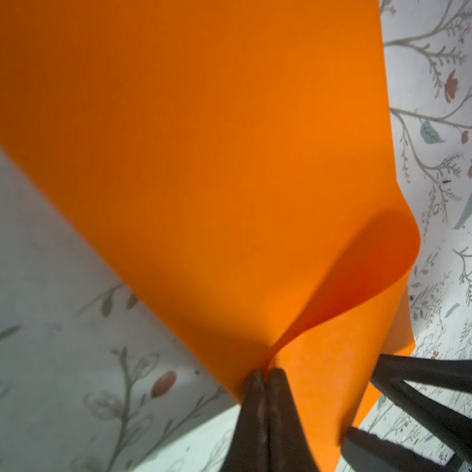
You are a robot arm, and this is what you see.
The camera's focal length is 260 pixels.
Which way and how far, horizontally and vertically, to line the fingers up with the sheet at (201, 163) in cm?
=> 1.6 centimeters left, then 7.3 centimeters up.
What distance is the sheet at (201, 163) from the camera at in cm?
=> 6.3 centimeters.
